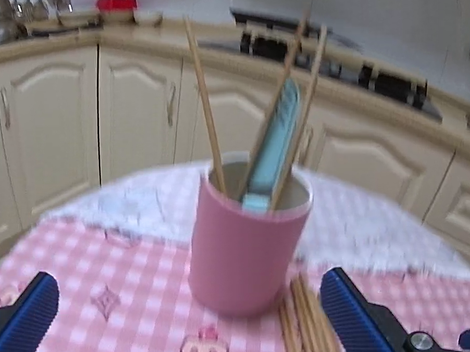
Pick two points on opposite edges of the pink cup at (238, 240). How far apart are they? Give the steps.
Real size ~ 7.5 cm
Edge pixels: (193, 234), (294, 249)
Apparent size = sqrt((294 - 193)**2 + (249 - 234)**2) = 102 px
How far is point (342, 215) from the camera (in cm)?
37.9
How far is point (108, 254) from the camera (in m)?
0.295
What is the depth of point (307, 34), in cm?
81.8
